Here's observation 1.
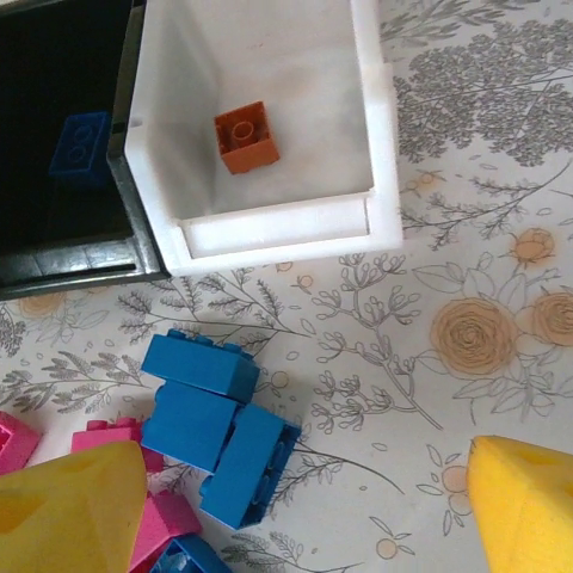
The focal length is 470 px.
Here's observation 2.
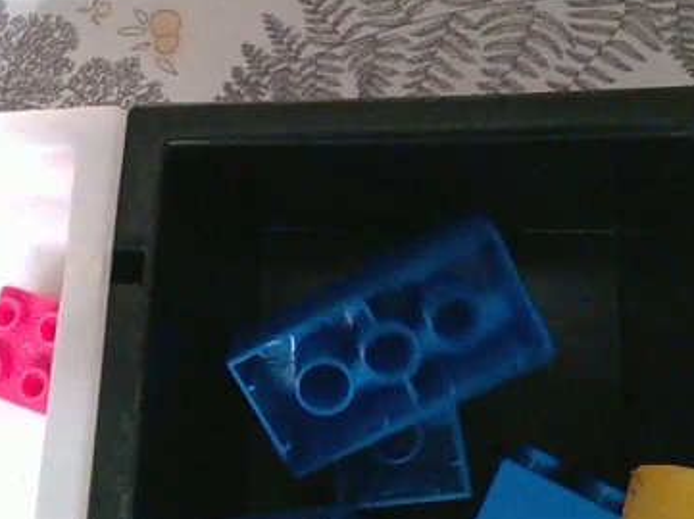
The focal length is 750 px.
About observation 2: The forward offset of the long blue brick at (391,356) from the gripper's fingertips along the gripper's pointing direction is 69 millimeters.
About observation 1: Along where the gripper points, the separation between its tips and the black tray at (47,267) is 166 millimeters.
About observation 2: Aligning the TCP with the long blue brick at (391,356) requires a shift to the right.
